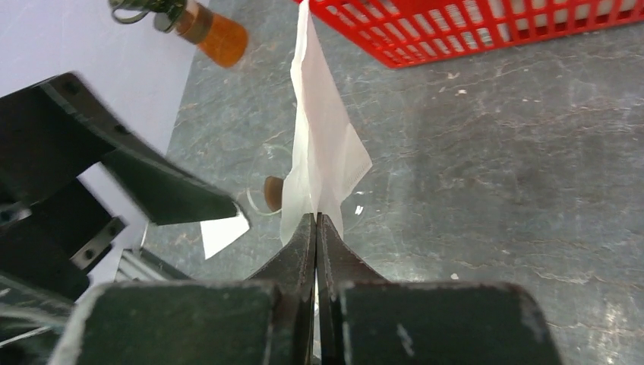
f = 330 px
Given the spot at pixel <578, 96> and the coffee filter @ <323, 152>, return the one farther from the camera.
the spot at pixel <578, 96>
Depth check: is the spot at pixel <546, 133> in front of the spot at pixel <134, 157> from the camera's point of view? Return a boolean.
false
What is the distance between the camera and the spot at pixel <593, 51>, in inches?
12.0 inches
